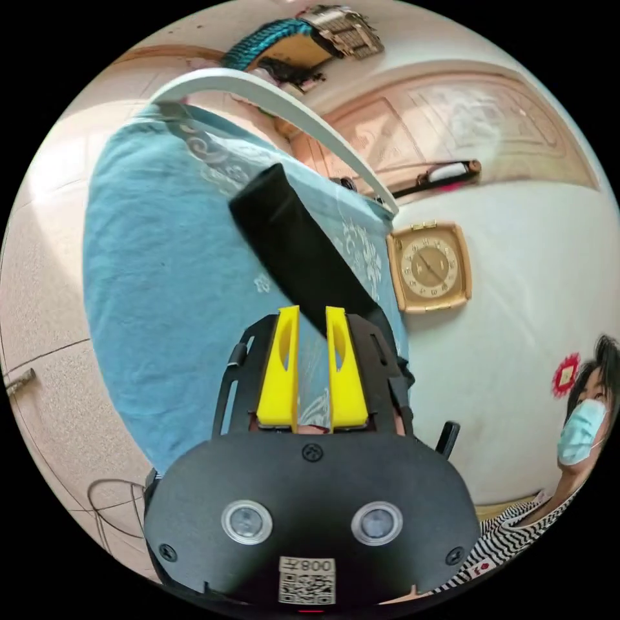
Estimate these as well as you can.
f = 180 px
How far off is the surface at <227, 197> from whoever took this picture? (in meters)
0.175 m
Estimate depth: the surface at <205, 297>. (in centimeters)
15.7 cm
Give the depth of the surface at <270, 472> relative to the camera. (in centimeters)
4.1 cm
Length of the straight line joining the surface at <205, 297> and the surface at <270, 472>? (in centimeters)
16.1 cm
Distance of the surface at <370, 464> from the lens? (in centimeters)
4.2 cm
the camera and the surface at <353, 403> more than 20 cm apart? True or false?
false
